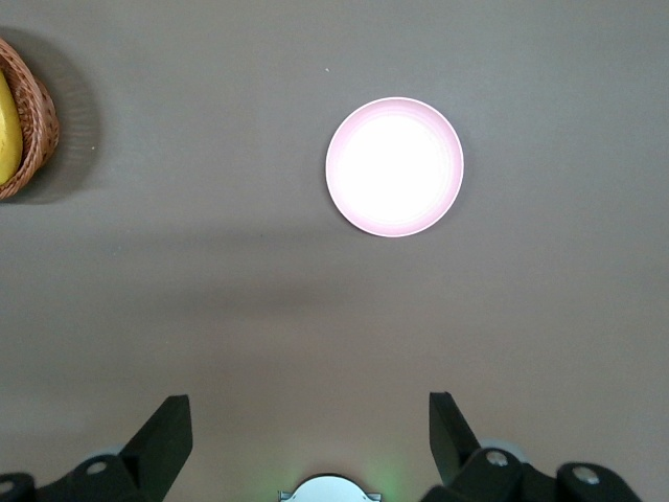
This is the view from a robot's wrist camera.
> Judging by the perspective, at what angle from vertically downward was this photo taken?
12 degrees
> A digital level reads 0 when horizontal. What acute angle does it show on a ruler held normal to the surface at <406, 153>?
90 degrees
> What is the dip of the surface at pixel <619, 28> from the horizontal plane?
0 degrees
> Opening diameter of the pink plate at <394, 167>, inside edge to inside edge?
0.178 meters
